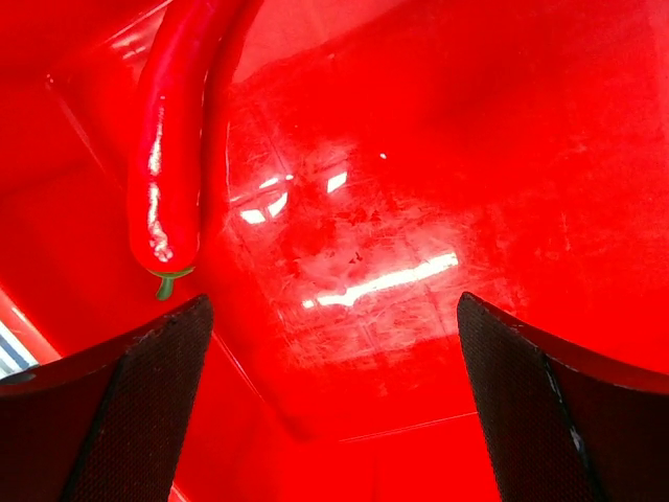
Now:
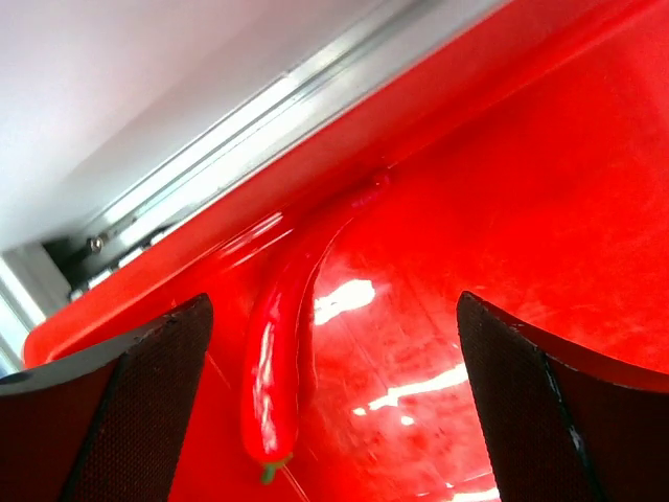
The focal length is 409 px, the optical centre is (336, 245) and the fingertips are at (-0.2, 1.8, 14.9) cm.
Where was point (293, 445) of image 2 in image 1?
[193, 257]
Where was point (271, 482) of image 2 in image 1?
[167, 298]
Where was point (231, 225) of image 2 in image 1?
out of view
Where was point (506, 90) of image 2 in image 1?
out of view
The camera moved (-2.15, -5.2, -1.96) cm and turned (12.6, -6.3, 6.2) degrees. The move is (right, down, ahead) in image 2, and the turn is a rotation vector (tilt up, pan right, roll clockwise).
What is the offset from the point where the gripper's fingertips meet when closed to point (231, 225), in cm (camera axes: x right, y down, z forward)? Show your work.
Match in image 1: out of view, so can't triangulate
Estimated depth ≈ 15.7 cm
Right of the camera = (x - centre x) * depth / focal length = (231 - 336) * 15.7 / 409 = -4.0 cm
Down from the camera = (y - centre y) * depth / focal length = (225 - 245) * 15.7 / 409 = -0.8 cm
From the fingertips = (right, down, depth) - fingertips = (-4.0, -0.8, 15.7) - (-0.2, 1.8, 14.9) = (-3.8, -2.6, 0.8) cm
Between the fingers? no
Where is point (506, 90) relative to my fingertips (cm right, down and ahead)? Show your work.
Match in image 1: out of view, so can't triangulate
Estimated depth ≈ 16.5 cm
Right of the camera = (x - centre x) * depth / focal length = (506 - 336) * 16.5 / 409 = 6.9 cm
Down from the camera = (y - centre y) * depth / focal length = (90 - 245) * 16.5 / 409 = -6.3 cm
From the fingertips = (right, down, depth) - fingertips = (6.9, -6.3, 16.5) - (-0.2, 1.8, 14.9) = (7.1, -8.1, 1.6) cm
Between the fingers? no
